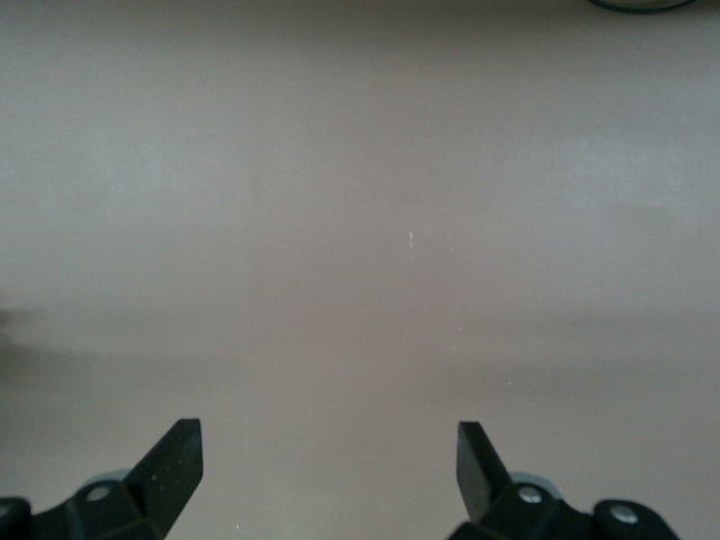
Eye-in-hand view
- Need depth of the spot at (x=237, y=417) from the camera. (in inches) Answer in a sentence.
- That's 23.2 inches.
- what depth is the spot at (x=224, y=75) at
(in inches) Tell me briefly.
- Depth: 21.2 inches.
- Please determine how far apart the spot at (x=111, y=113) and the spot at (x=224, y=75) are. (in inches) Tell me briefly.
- 6.0 inches or so.
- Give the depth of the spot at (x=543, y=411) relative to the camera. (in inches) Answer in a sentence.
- I'd estimate 22.9 inches.
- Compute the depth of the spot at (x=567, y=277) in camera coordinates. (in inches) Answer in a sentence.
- It's 22.1 inches away.
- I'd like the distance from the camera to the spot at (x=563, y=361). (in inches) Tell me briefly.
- Roughly 22.6 inches from the viewpoint.
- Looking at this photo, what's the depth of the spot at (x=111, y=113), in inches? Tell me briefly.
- About 21.4 inches.
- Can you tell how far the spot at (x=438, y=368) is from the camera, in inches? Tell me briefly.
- Depth: 22.7 inches.
